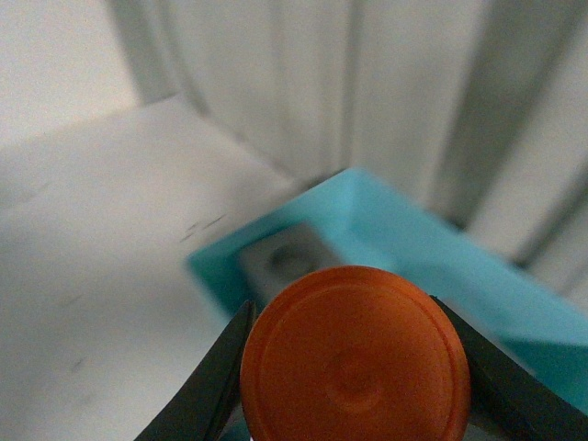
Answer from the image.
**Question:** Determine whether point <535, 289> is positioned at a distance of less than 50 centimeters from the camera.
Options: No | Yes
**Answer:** Yes

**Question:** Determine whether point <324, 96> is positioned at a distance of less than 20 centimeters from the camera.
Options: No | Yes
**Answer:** No

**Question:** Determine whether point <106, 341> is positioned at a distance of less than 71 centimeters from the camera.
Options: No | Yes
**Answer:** Yes

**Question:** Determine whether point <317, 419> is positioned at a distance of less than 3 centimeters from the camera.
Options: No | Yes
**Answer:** No

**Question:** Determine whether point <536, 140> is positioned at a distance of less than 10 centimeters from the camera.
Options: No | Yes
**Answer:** No

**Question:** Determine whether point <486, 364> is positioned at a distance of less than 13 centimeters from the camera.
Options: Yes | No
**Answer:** Yes

